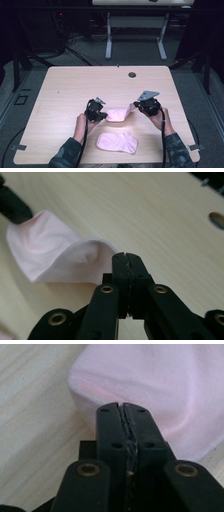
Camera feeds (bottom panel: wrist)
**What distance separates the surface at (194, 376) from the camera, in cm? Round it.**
15 centimeters

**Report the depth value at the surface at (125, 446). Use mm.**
80 millimeters

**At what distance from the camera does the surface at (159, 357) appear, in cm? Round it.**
15 centimeters

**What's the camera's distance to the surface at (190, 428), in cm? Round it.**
14 centimeters

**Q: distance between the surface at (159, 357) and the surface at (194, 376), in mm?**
21 millimeters

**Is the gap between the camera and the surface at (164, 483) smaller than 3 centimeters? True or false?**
false

